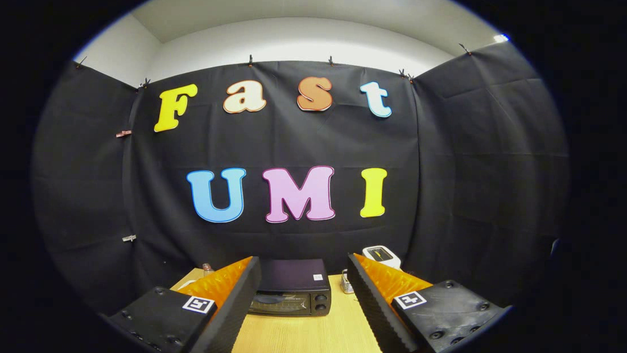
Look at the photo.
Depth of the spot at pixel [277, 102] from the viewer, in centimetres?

Approximately 87.0 centimetres.

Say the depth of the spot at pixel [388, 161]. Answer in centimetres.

Approximately 96.9 centimetres.

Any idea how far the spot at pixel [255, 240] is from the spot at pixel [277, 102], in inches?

Approximately 32.8 inches.

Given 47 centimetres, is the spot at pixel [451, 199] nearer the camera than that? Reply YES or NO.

NO.

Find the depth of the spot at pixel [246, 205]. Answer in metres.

Approximately 0.859 metres.

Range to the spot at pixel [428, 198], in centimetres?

Approximately 97.1 centimetres.

